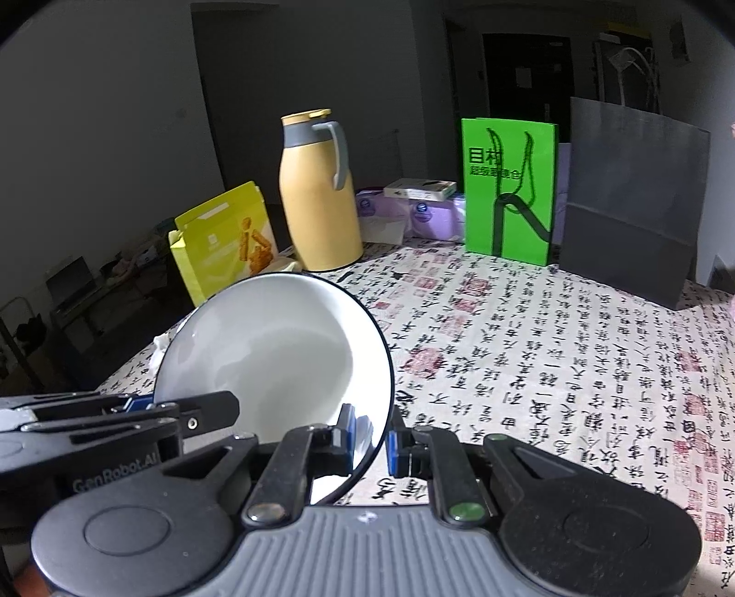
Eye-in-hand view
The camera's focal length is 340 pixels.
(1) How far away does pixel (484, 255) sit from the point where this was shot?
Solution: 64.3cm.
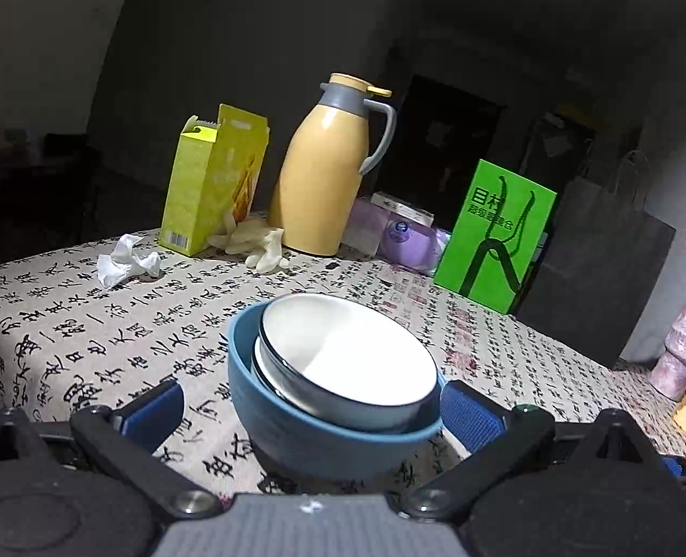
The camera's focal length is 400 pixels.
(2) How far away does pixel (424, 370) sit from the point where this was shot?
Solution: 25.2cm.
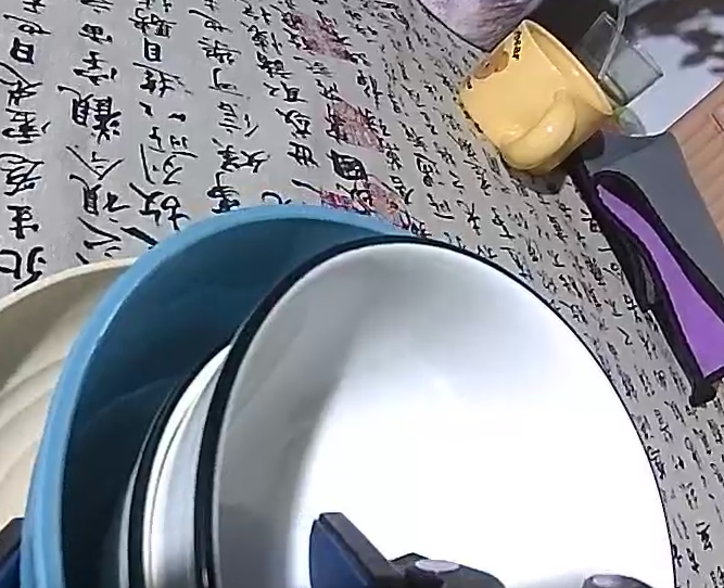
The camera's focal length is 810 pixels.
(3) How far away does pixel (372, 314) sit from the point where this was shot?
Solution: 16.8cm.
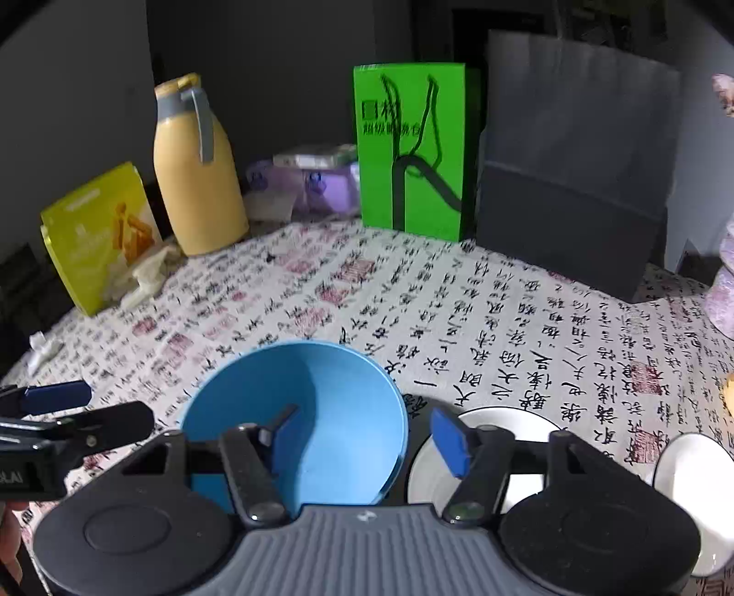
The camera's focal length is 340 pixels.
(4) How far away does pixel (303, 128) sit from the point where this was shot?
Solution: 254.1cm.
